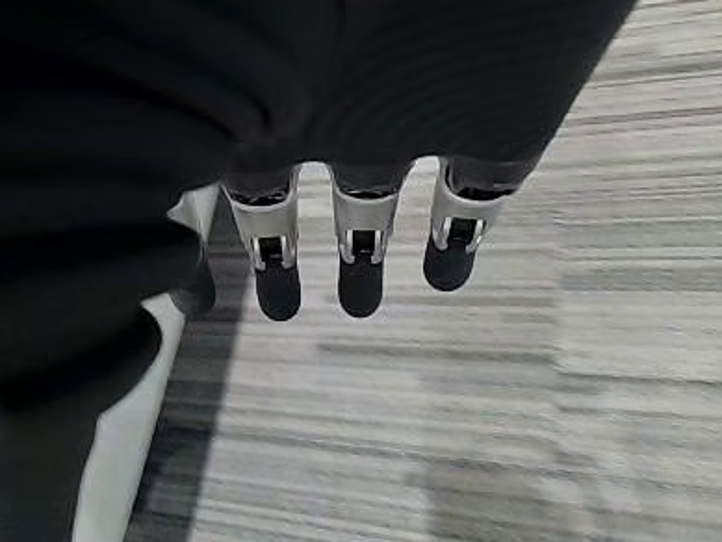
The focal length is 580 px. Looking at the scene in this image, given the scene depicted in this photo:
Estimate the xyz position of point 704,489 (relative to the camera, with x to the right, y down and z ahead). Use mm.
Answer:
(308, 198, 540)

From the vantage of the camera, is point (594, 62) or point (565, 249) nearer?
point (594, 62)

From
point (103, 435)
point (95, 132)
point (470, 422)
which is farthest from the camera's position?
point (470, 422)

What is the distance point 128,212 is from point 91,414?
0.071 feet

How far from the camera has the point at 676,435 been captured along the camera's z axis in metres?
0.561

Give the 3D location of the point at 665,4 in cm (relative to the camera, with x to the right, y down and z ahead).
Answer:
(34.2, -29.9, 72.1)

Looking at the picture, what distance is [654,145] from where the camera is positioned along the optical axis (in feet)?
2.182

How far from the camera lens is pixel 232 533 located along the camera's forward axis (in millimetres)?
647

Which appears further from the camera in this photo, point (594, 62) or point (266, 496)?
point (266, 496)

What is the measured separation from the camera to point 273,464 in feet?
2.172

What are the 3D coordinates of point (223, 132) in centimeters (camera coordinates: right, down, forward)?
(-1.6, -1.6, 6.9)

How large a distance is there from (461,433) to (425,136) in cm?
56.7

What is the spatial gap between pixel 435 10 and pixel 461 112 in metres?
0.020

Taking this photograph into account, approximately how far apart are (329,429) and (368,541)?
126 millimetres

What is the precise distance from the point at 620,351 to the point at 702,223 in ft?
0.511

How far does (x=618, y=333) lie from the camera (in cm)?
60.7

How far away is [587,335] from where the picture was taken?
0.614 metres

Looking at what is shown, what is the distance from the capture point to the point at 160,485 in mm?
693

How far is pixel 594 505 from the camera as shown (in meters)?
0.558

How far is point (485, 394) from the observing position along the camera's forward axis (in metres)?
0.622

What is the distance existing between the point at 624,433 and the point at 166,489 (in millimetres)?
518

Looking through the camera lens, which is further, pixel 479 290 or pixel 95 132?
pixel 479 290

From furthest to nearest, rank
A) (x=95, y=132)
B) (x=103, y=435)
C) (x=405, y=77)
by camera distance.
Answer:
(x=103, y=435) → (x=405, y=77) → (x=95, y=132)
